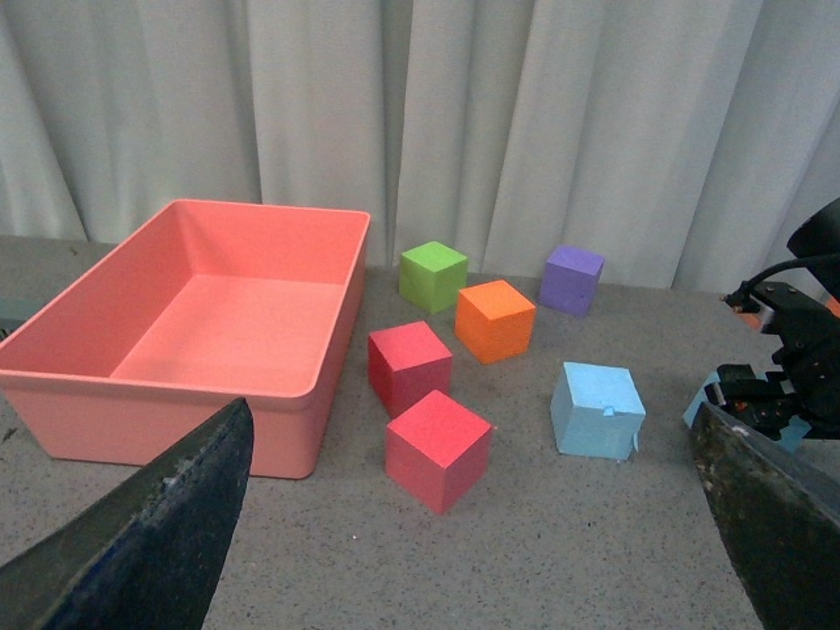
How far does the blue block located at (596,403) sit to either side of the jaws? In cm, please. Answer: Right 13.7 centimetres.
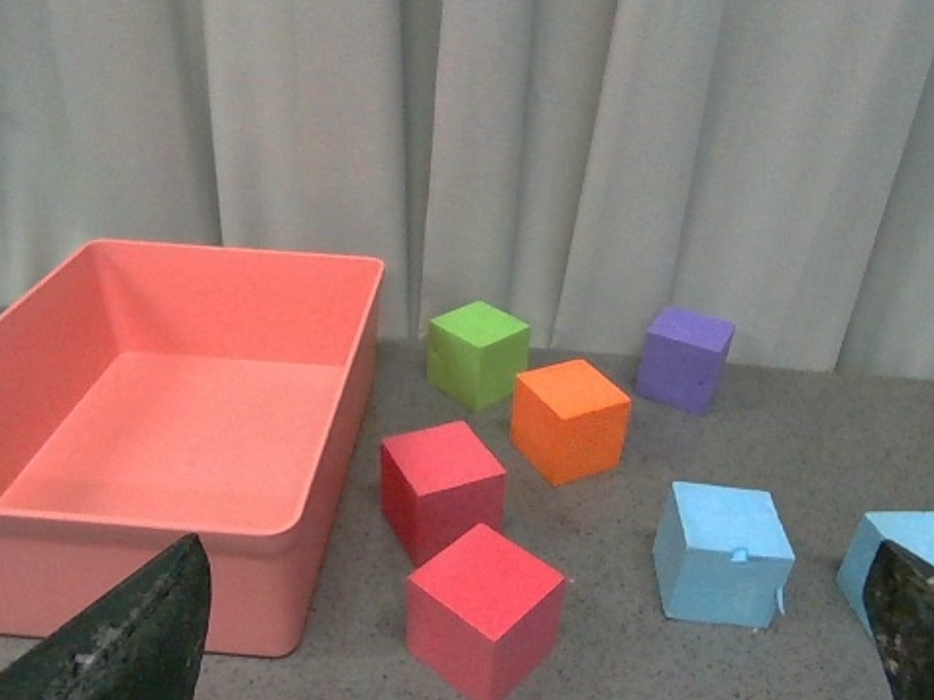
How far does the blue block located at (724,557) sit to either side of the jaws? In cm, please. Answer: Right 13.7 centimetres.
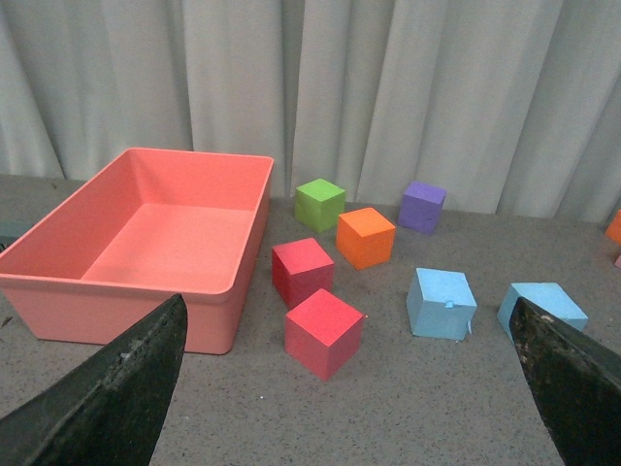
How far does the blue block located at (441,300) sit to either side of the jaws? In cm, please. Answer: Right 13.6 centimetres.
